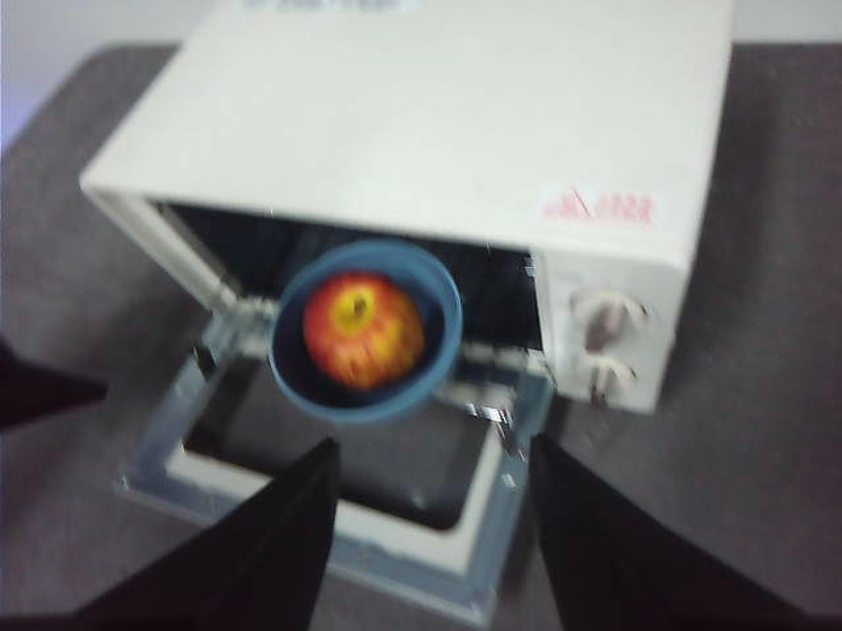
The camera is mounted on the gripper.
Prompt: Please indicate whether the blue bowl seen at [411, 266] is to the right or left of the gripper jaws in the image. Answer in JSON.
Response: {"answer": "left"}

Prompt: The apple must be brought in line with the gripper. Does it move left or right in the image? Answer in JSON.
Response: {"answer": "right"}

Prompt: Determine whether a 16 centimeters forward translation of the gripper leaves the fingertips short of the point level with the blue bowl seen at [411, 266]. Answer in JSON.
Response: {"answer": true}

